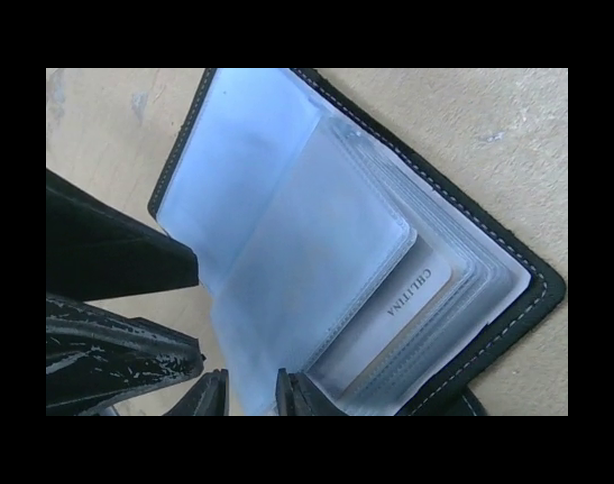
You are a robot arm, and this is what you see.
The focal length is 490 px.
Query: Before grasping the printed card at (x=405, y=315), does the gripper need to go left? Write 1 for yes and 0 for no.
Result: 0
